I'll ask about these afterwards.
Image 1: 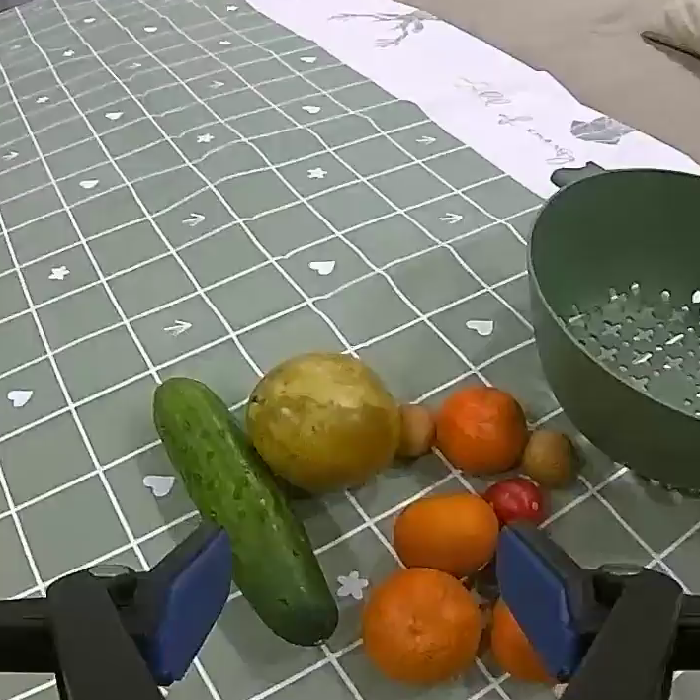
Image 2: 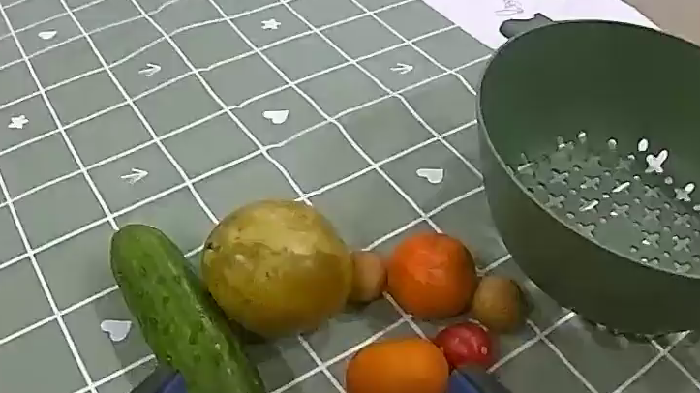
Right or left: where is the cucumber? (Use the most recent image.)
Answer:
left
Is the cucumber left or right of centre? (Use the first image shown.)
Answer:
left
